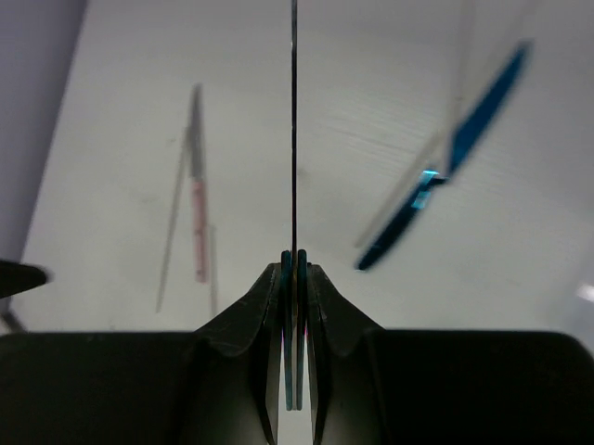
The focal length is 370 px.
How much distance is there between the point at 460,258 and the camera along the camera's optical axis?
11.06 inches

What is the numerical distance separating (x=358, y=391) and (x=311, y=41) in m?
0.368

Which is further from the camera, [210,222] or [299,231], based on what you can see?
[210,222]

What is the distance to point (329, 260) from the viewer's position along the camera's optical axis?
0.337 metres

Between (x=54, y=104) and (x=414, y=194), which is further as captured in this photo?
(x=54, y=104)

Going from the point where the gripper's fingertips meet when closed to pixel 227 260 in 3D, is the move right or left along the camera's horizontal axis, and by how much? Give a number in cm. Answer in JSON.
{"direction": "left", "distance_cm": 7.2}

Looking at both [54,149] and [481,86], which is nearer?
[481,86]

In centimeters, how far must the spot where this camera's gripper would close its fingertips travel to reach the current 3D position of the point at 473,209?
19.0

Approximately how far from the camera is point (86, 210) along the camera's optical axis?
21.48 inches

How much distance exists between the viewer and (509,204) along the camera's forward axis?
0.266m

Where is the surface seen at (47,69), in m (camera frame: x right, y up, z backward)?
(-0.412, 0.253, -0.605)

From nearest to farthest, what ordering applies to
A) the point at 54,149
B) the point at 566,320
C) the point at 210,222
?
1. the point at 566,320
2. the point at 210,222
3. the point at 54,149

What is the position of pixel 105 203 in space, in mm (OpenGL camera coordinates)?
(-270, 25, -521)

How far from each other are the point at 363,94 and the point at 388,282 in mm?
167

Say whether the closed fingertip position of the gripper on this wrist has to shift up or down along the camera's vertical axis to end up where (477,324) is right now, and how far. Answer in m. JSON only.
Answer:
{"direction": "down", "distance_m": 0.057}

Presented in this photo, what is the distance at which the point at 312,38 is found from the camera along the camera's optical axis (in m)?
0.356

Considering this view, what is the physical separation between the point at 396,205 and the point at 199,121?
0.256 metres

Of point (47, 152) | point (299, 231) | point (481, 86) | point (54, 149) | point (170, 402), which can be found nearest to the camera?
point (170, 402)

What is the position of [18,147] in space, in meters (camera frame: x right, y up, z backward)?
(-0.468, 0.125, -0.614)

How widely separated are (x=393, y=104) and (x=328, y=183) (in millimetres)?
89

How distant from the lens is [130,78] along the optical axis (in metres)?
0.503

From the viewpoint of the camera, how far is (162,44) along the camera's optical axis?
1.543 feet

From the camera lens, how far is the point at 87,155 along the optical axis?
1.806 ft

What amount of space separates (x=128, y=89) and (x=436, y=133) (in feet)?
1.377

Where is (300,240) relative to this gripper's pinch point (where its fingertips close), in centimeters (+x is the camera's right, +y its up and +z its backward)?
(0.6, 0.2, -20.5)

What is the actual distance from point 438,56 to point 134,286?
1.435 ft

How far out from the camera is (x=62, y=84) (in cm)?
62.9
